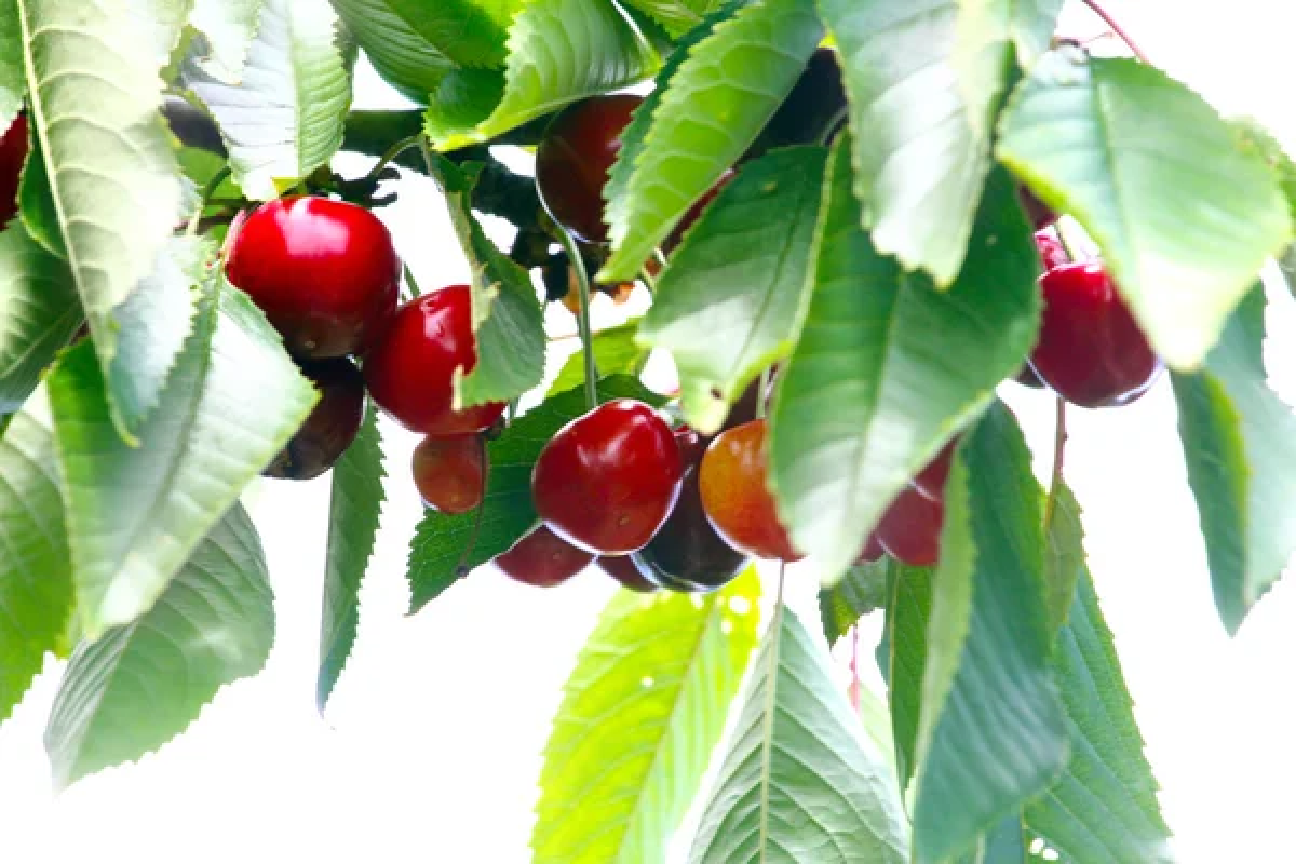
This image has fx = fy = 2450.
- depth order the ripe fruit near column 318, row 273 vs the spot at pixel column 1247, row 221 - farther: the ripe fruit near column 318, row 273
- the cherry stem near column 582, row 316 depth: 40.9 centimetres
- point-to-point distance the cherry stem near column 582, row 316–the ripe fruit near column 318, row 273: 5.9 centimetres
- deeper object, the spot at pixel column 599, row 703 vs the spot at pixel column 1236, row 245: the spot at pixel column 599, row 703
